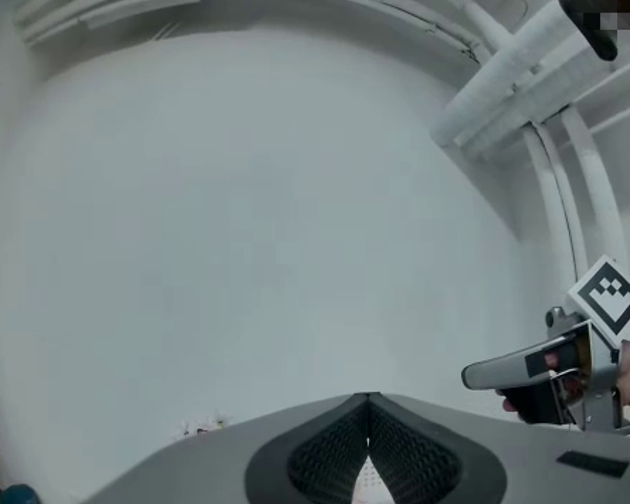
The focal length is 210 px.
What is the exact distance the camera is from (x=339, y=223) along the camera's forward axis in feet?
2.122

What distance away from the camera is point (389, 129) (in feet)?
2.604

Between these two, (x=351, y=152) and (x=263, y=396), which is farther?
(x=351, y=152)

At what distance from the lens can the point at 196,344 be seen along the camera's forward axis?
1.655ft

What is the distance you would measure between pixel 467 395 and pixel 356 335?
0.509 metres

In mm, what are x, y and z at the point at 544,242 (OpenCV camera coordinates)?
(1035, -97, 649)

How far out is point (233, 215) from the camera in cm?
61.3

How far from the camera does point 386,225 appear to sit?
66.9 cm

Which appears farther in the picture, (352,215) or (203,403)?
(352,215)

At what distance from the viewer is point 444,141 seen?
2.665 ft

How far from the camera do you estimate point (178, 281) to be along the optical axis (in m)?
0.546

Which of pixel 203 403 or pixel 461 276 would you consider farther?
pixel 461 276

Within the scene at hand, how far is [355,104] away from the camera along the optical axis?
804mm

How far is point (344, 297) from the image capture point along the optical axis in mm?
585

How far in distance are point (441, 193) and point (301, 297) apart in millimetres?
664

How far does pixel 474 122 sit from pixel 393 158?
400mm

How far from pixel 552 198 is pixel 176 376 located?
134.3 cm

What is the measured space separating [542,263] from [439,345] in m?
0.701

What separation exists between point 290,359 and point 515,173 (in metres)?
1.341

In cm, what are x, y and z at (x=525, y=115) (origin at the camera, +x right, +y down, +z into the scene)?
(74.8, -57.7, 52.2)

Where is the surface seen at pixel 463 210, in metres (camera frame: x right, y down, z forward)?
(0.590, -0.191, 0.745)
